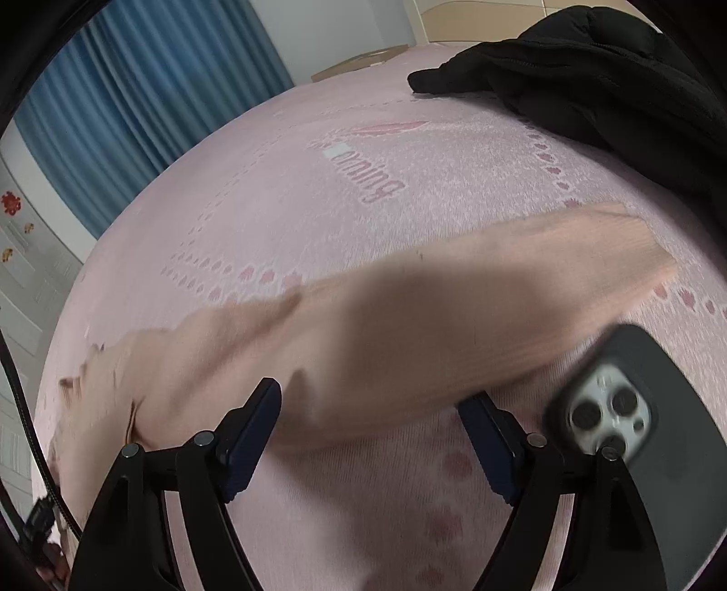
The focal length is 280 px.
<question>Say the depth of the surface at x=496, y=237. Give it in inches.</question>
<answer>Roughly 5.8 in.</answer>
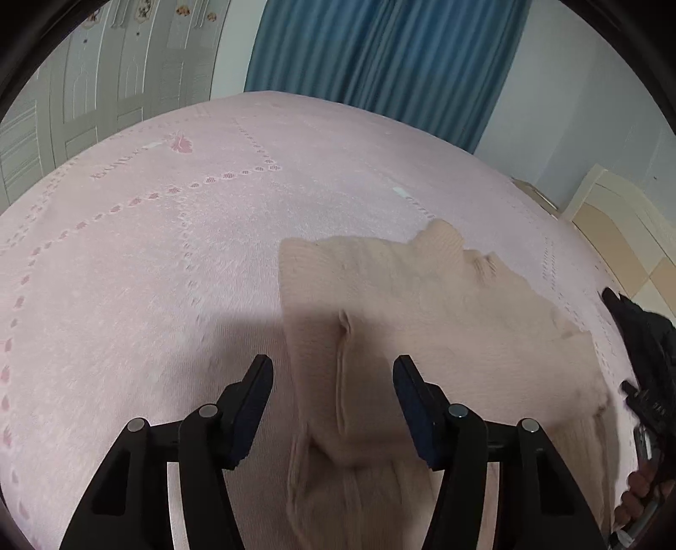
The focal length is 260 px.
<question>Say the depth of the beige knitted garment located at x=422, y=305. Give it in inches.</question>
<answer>Roughly 7.8 in.</answer>
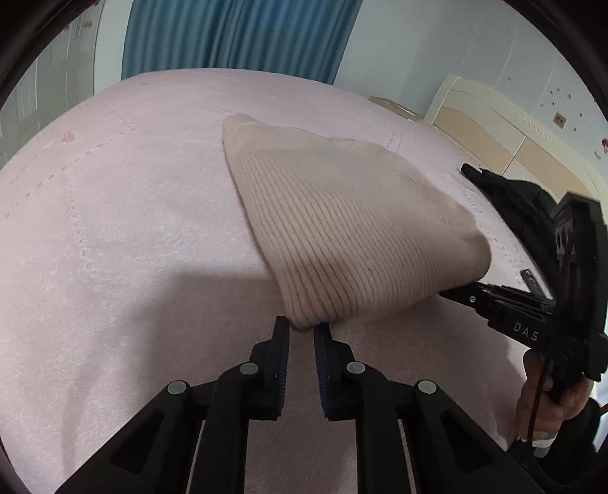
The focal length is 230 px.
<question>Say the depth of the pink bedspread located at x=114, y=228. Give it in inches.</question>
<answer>Roughly 6.2 in.</answer>
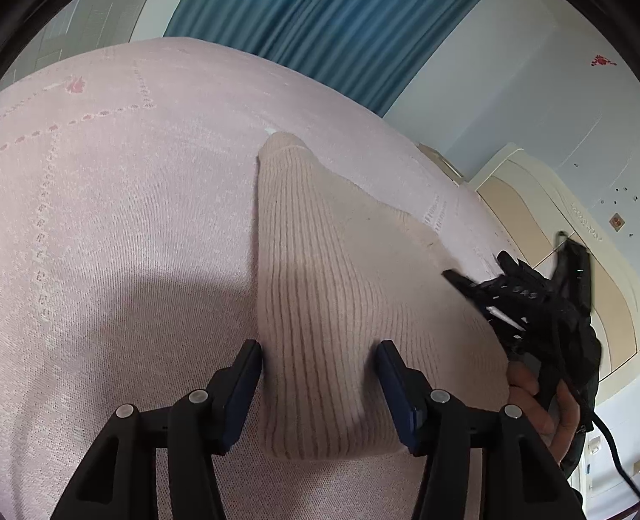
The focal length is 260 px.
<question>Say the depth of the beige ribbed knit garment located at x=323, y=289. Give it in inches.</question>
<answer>Roughly 5.3 in.</answer>
